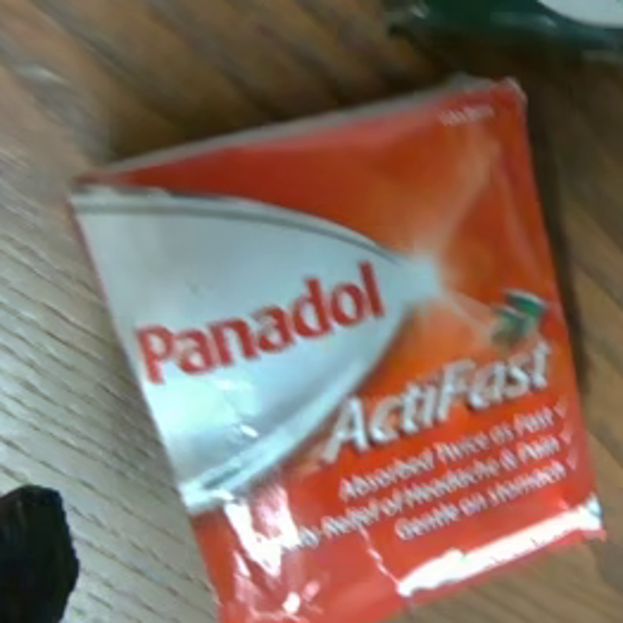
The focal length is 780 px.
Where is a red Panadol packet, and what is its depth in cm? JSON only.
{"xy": [322, 253], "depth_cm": 11.8}
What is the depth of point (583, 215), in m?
0.166
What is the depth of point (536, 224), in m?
0.128
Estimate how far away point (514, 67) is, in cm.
15.7
